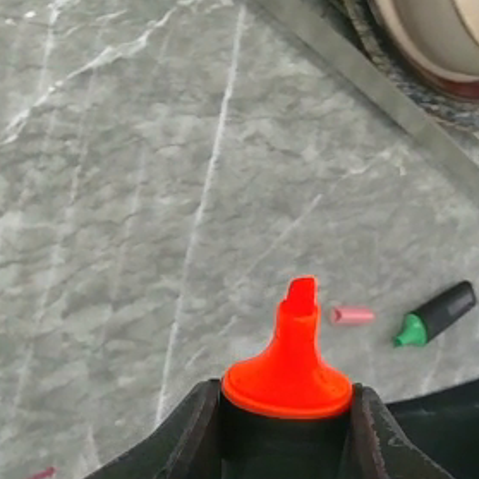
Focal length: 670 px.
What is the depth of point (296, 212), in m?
0.446
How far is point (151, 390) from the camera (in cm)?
38.4
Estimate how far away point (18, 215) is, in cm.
33.8
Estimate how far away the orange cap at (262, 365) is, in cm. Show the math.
Actual size ≈ 2.1 cm
Opposite edges: (222, 379), (316, 347)
Size in pixels = √((316 - 222)² + (379 - 347)²) = 99 px
Distance from the camera = focal length × actual size / size in pixels = 670 × 2.1 / 99 = 14.2 cm
